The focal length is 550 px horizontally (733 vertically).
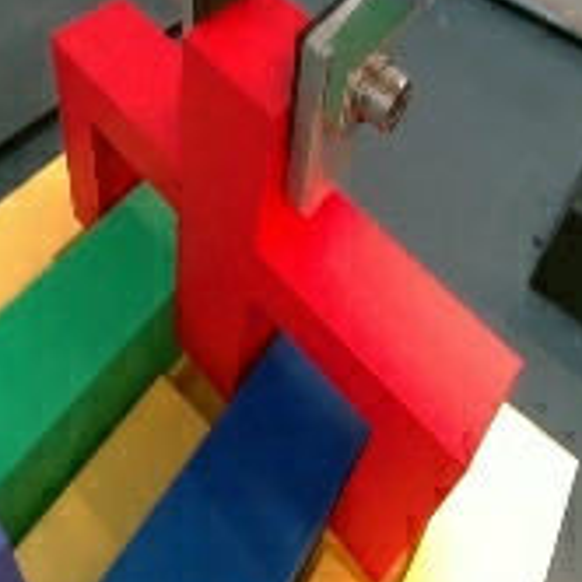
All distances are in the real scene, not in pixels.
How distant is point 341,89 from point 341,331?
0.04m

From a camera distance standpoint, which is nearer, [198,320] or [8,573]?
[8,573]

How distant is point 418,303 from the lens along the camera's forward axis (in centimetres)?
13.8

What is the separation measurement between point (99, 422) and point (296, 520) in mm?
72

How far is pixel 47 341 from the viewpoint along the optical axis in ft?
0.55

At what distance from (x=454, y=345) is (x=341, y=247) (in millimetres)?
32

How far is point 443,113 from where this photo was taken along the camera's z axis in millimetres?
404

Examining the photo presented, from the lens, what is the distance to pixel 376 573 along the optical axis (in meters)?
0.18

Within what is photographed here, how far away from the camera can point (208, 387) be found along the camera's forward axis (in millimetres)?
220

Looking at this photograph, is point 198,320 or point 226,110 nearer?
point 226,110

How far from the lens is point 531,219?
1.184ft

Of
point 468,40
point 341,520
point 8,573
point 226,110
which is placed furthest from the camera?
point 468,40

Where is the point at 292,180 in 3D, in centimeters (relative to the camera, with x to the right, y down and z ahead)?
(0.0, -2.0, 13.0)

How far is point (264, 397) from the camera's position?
169mm

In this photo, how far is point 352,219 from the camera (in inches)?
5.80

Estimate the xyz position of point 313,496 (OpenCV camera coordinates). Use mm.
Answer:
(6, 43, 158)

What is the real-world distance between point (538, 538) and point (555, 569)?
68mm

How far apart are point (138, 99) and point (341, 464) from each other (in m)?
0.10

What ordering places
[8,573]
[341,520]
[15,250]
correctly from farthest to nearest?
[15,250], [341,520], [8,573]

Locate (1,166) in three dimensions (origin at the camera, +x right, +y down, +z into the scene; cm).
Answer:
(-17.4, -5.6, 31.1)

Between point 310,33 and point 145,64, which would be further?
point 145,64

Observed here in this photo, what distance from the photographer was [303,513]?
0.15 metres

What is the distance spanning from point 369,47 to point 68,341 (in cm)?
11.5
